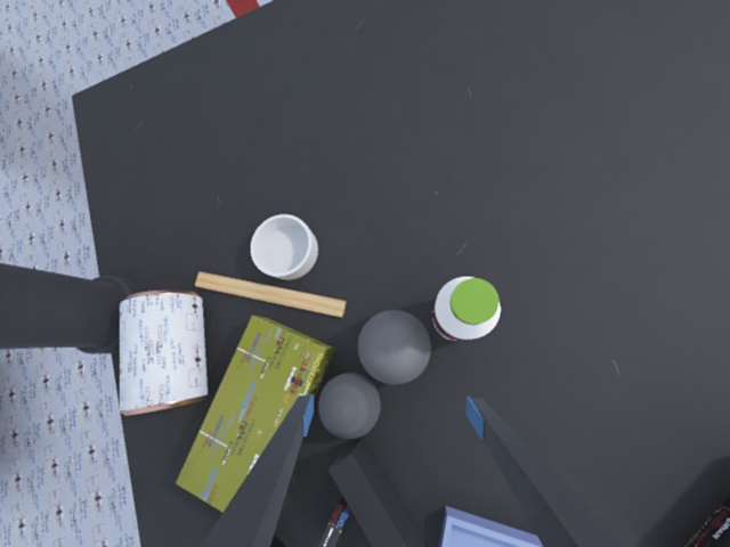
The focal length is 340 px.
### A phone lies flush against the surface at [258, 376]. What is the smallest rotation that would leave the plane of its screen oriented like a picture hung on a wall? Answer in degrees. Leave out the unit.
90

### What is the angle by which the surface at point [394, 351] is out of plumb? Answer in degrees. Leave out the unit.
81

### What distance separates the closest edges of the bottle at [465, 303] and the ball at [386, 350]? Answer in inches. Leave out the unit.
0.4

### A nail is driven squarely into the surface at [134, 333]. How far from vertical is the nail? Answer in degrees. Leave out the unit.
3

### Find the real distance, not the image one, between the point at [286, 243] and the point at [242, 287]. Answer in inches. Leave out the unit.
2.8

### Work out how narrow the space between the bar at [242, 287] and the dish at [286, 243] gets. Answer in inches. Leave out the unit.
0.4

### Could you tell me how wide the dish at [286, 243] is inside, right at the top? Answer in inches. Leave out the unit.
2.4

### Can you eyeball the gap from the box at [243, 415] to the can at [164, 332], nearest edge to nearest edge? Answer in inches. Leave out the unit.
0.5

